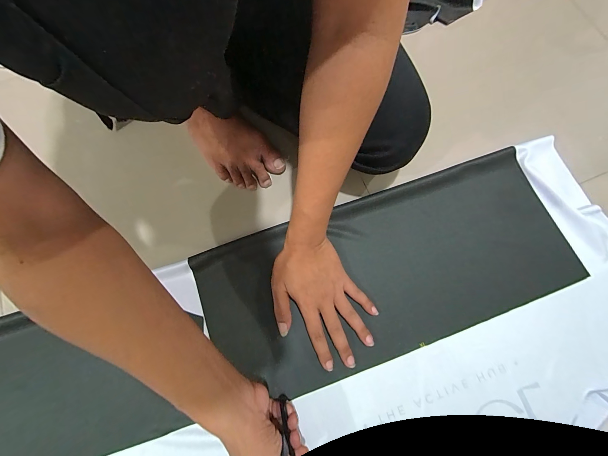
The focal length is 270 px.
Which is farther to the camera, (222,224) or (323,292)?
(222,224)

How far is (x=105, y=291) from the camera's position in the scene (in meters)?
0.24

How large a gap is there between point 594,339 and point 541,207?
209mm

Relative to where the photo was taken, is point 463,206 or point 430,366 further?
point 463,206

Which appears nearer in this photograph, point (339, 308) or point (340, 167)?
point (340, 167)

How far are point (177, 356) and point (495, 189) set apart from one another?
0.54 meters

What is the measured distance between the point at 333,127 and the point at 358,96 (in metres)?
0.04

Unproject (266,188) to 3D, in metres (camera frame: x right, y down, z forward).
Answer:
(-0.064, -0.068, 0.457)

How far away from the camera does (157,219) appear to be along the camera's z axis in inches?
17.21

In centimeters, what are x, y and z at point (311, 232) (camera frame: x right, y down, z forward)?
(1.1, 0.6, 36.8)

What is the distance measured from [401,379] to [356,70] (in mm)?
393

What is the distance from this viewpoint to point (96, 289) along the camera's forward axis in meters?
0.23

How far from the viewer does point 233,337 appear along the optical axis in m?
0.39

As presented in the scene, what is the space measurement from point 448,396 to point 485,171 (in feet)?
1.20

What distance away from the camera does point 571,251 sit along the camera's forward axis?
429mm

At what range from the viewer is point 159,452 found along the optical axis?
0.34 meters

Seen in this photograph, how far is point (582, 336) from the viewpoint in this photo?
1.286 ft

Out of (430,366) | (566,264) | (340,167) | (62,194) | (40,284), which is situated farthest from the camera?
(566,264)

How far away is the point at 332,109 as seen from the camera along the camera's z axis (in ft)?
0.88

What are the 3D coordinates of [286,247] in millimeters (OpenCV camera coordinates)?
(-26, 29, 386)

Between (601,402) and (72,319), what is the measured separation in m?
0.64

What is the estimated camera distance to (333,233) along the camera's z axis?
0.43m

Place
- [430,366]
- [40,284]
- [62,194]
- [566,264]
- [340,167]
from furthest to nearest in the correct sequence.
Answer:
[566,264], [430,366], [340,167], [62,194], [40,284]
